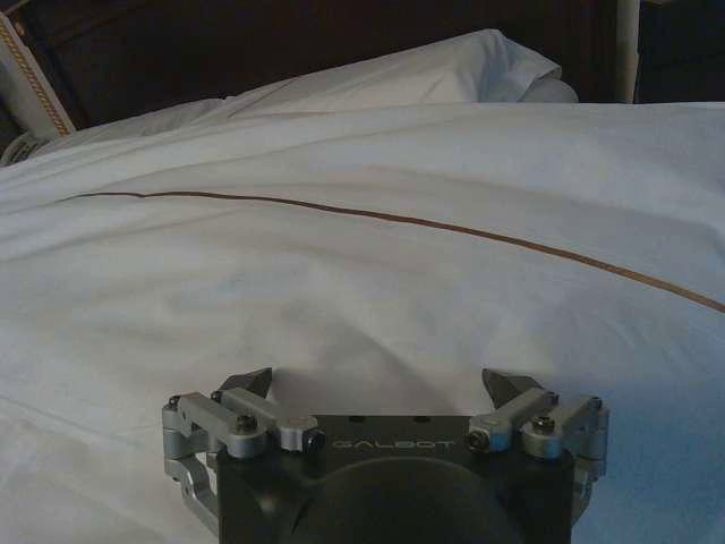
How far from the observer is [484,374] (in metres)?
0.20

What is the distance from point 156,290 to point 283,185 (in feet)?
0.40

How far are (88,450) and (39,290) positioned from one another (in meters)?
0.13

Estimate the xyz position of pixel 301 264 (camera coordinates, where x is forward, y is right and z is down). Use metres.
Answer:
(0.260, -0.033, -0.006)

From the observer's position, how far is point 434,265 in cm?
25.1

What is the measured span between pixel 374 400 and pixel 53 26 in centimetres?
193.8

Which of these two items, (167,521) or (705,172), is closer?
(167,521)

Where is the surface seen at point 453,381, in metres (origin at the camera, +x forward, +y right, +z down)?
(0.205, 0.044, 0.049)

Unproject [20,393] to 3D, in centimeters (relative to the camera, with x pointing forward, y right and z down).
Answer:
(24.5, -18.8, 6.6)

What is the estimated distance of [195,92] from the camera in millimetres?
1395

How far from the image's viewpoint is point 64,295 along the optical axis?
285 mm

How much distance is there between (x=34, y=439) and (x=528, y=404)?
11.65 inches

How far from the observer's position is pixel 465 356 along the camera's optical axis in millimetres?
212

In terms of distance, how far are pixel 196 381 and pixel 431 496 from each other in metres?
0.16

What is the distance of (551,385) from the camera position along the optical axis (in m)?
0.20

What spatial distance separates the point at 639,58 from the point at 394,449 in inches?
37.95

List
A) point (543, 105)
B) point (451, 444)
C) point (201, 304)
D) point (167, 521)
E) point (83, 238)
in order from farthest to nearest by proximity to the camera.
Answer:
point (543, 105), point (83, 238), point (201, 304), point (167, 521), point (451, 444)

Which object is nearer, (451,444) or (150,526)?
(451,444)

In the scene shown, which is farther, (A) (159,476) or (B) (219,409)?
(A) (159,476)

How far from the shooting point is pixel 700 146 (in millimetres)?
291

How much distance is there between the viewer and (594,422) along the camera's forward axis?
145 mm

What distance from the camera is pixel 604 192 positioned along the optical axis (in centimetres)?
28.9

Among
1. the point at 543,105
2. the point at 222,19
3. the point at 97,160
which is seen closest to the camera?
the point at 543,105
